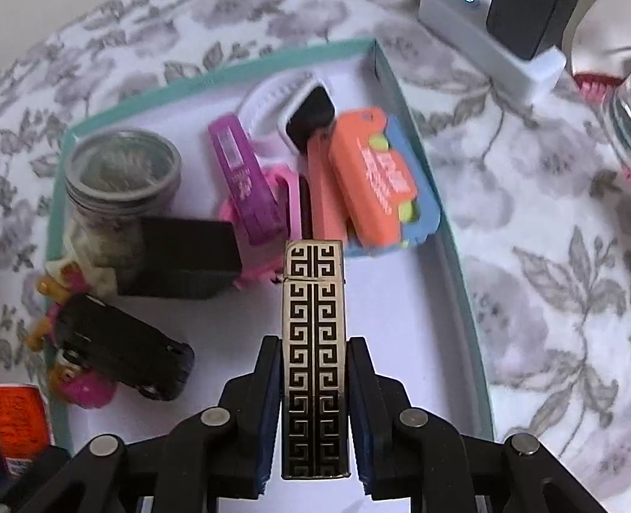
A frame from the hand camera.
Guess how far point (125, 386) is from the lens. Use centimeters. 18.9 centimeters
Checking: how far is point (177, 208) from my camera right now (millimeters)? 218 millimeters
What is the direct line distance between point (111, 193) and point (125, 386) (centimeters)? 11.2 centimeters
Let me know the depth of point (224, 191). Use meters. 0.217 meters
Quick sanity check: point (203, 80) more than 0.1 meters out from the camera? Yes
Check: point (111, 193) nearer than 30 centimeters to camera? Yes
